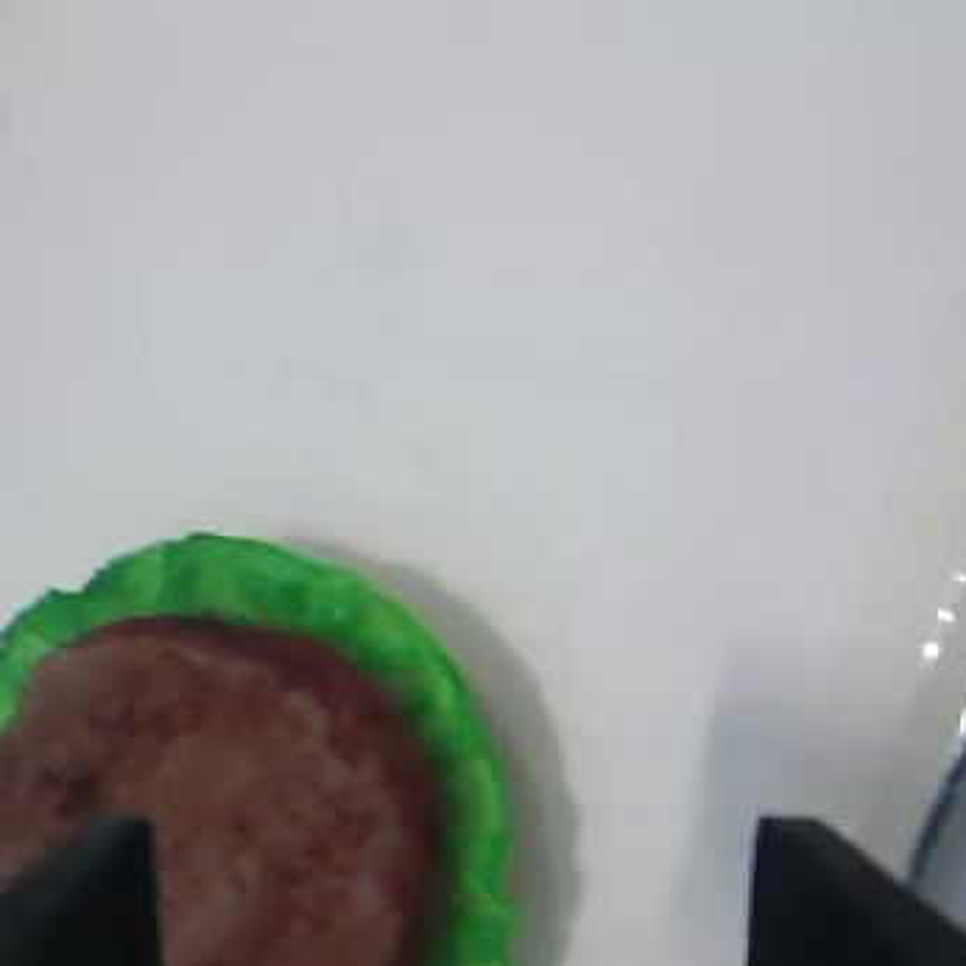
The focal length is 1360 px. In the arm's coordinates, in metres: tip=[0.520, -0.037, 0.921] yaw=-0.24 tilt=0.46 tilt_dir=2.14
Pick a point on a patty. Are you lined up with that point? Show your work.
Patty: at (210, 869)
Spot straight below the gripper: (697, 720)
Gap right in the image ≈ -0.071 m
Gap up in the image ≈ -0.021 m
Image right, in the arm's axes = (cos(yaw), sin(yaw)) = (cos(-0.24), sin(-0.24)) = (0.971, -0.238)
Image up, in the arm's axes = (-sin(yaw), cos(yaw)) = (0.238, 0.971)
Move = gap right · image right + gap up · image up = -0.071 · (0.971, -0.238) + (-0.021) · (0.238, 0.971) = (-0.074, -0.003) m
New position = tip + move = (0.520, -0.037) + (-0.074, -0.003) = (0.446, -0.040) m
Length of the move = √((-0.074)² + (-0.003)²) = 0.074 m
Lined up (within 0.02 m)? 0.074 ≥ 0.02, so no
